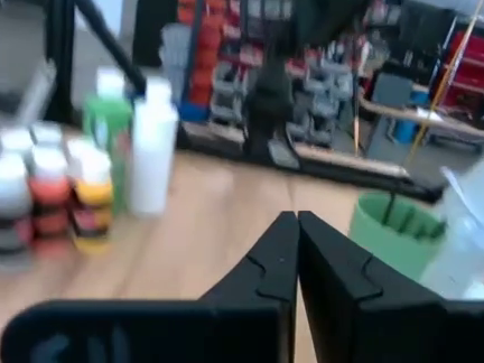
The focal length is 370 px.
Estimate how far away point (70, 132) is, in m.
0.62
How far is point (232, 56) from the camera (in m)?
2.32
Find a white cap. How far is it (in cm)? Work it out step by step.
Position in the image: (109, 76)
Edge pixels: (96, 82), (124, 82)
Apparent size = 124 - 96 = 28 px
Actual size ~ 2.8 cm
Depth = focal length * actual size / apparent size = 370 * 2.8 / 28 = 37.0 cm
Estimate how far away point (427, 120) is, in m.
2.11
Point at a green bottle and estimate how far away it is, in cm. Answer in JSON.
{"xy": [106, 110], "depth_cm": 38.7}
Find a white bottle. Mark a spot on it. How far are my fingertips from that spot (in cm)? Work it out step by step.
Where the fingertips would meet: at (294, 225), depth ~ 10.9 cm
White bottle: at (157, 114), depth ~ 40.4 cm
Ahead = object depth - fingertip depth = 40.4 - 10.9 = 29.5 cm
Right of the fingertips ~ -12.3 cm
Down from the fingertips ~ -7.2 cm
Straight-line distance = sqrt(ahead**2 + right**2 + down**2) = sqrt(29.5**2 + (-12.3)**2 + (-7.2)**2) = 32.8 cm
